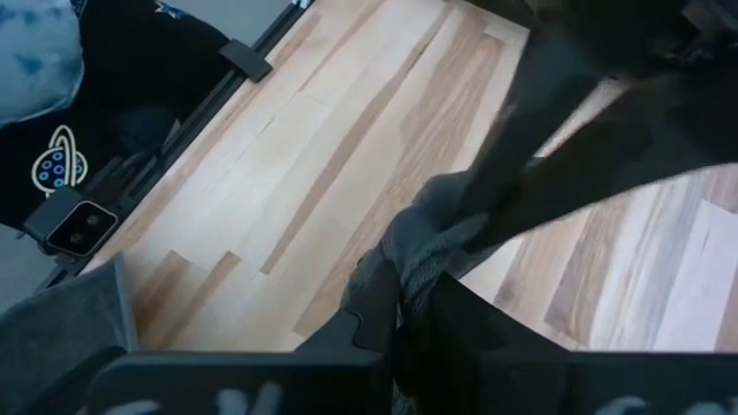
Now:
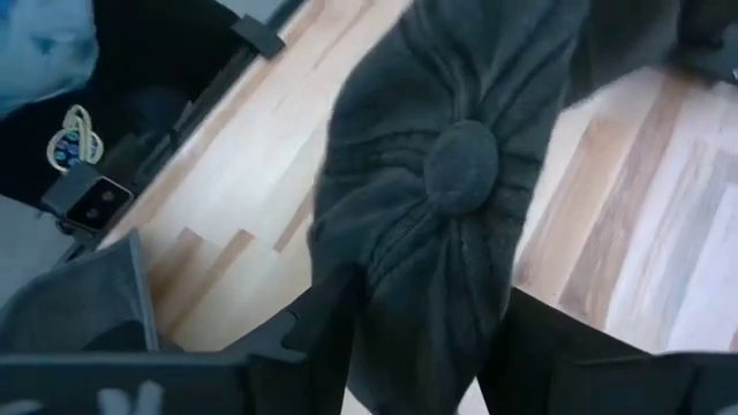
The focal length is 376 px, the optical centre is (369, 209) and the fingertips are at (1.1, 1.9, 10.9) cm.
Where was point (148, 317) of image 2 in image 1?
[132, 343]
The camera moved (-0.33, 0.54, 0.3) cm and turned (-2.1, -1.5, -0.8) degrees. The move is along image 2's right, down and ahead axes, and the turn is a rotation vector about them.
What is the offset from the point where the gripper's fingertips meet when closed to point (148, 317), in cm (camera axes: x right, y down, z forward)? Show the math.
Same point in image 1: (132, 343)
Lens distortion: small
Without the rotation = (132, 343) rotated by (2.1, 1.5, 0.8) degrees = (147, 323)
Parallax in y = 323 - 317 = 6 px, too small to triangulate
Estimated depth ≈ 23.7 cm
Right of the camera ≈ -14.1 cm
Down from the camera ≈ 6.9 cm
Offset = (right, down, depth) - fingertips = (-14.1, 6.9, 23.7) - (1.1, 1.9, 10.9) = (-15.2, 5.0, 12.8) cm
Is that point where the fingertips would close? no
